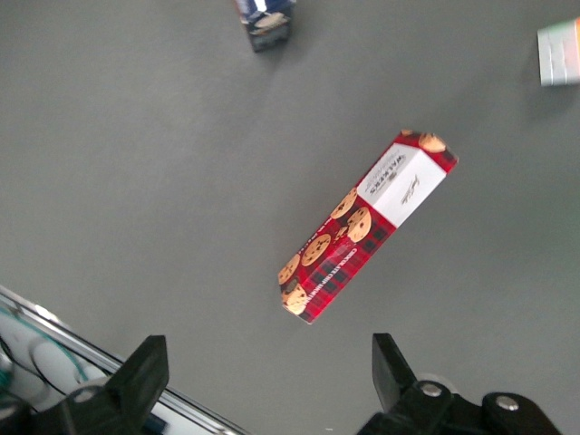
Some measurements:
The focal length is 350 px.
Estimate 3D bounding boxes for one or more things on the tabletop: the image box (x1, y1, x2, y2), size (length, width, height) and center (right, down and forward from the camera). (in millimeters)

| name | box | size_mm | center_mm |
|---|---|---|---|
| red cookie box | [278, 130, 458, 324] | [232, 47, 90] | [76, 4, 402] |

